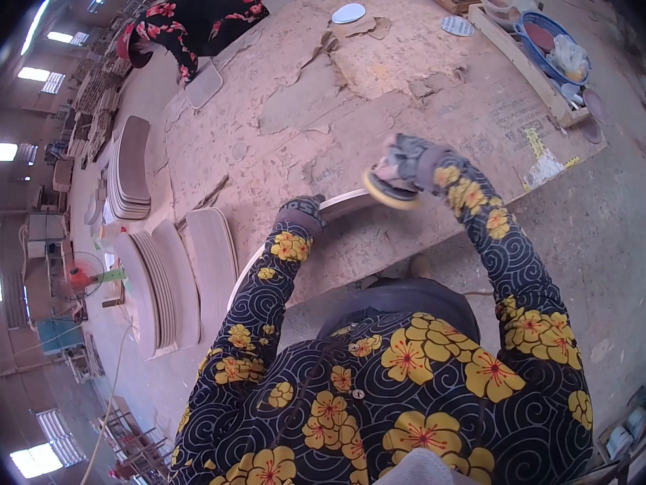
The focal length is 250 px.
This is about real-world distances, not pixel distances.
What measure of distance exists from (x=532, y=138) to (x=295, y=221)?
26.19 inches

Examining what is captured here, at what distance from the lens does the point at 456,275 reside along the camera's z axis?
125.2cm

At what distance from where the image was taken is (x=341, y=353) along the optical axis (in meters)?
0.289

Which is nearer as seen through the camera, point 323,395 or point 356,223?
point 323,395

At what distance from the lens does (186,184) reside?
0.885 m

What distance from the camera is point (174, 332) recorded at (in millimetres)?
866

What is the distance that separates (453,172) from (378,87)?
0.468 metres

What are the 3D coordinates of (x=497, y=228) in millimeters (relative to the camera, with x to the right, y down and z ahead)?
(239, -23, 280)

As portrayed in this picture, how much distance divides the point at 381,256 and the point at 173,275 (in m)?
0.853

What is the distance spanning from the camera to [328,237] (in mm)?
675

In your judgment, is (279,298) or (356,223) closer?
(279,298)

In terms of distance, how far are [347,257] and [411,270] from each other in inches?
31.36

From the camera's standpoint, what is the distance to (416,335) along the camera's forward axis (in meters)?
0.245

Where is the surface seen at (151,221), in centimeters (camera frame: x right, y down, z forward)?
(-84.0, -11.2, 100.0)

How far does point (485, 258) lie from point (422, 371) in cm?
20.0

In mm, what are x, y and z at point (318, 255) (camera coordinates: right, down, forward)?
(-11, 36, 684)

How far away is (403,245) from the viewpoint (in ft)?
1.957

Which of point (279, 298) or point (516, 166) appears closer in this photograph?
point (279, 298)

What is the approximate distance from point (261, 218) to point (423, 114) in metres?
0.562

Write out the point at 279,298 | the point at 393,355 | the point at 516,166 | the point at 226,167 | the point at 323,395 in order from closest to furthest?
the point at 323,395 < the point at 393,355 < the point at 279,298 < the point at 516,166 < the point at 226,167

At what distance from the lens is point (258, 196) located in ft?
2.468

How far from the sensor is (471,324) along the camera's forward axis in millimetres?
416

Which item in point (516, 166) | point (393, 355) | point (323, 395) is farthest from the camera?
point (516, 166)
